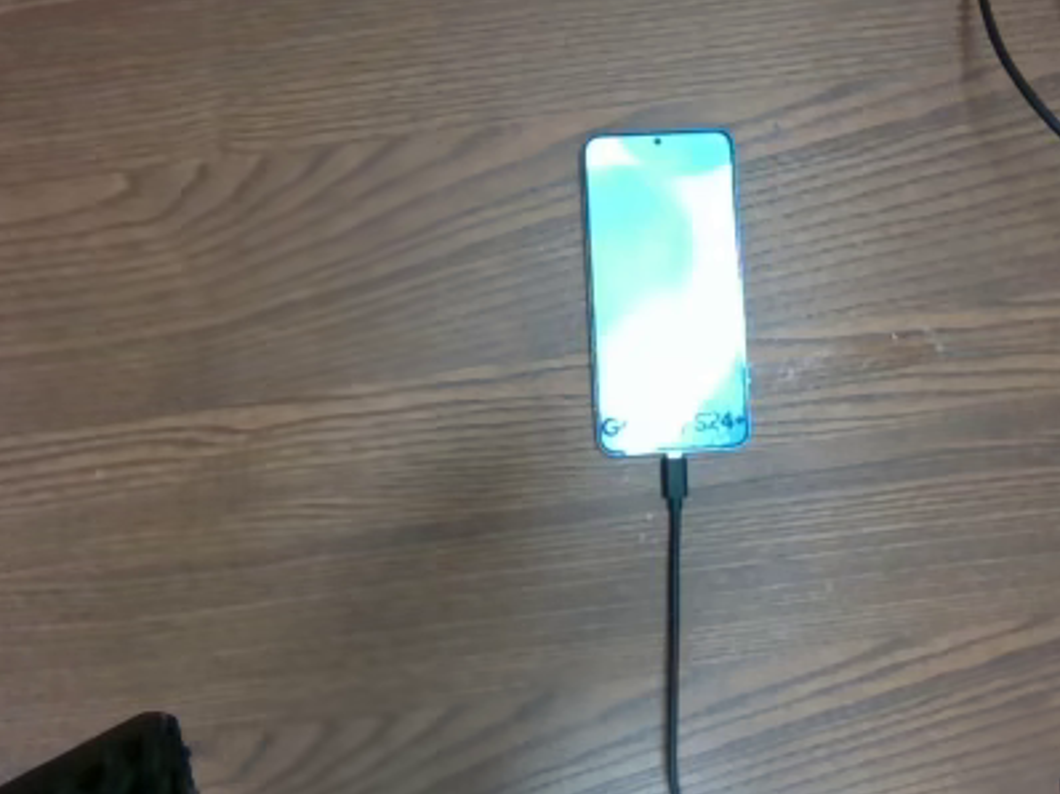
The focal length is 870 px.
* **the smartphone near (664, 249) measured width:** 7.5 centimetres
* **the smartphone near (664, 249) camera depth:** 42.5 centimetres
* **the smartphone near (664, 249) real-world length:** 15.9 centimetres
